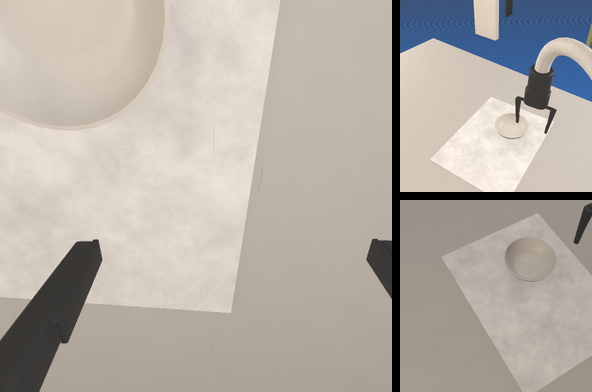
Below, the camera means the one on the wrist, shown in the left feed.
The point at (284, 59) lies at roughly 0.225 m from the camera.
The photo places the point at (135, 209) at a depth of 0.296 m.
The range from the camera to the bowl seen at (47, 34) is 0.219 m.
The point at (257, 259) has a depth from the camera of 0.322 m.
Between the point at (177, 374) and the point at (1, 232), the one lying at greater depth is the point at (177, 374).
